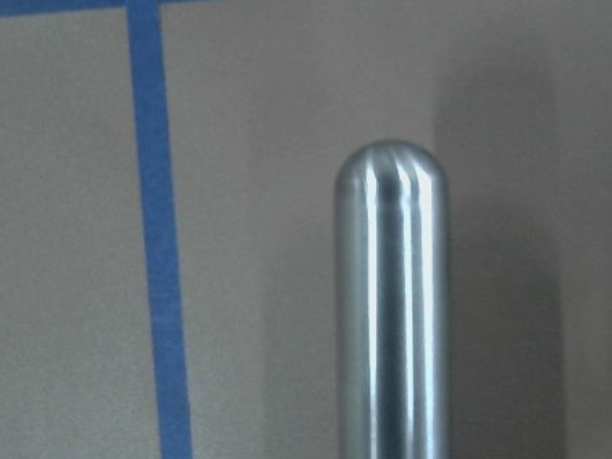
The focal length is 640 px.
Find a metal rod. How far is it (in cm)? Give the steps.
Location: (390, 184)
Edge pixels: (339, 346), (447, 344)
Apparent size = √((447 − 339)² + (346 − 344)²) = 108 px
Real size ≈ 2.3 cm
Distance from the camera = focal length × real size ÷ apparent size = 640 × 2.3 ÷ 108 = 13.6 cm
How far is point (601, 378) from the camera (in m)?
0.17
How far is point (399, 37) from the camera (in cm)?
16.5
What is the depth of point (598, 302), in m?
0.17
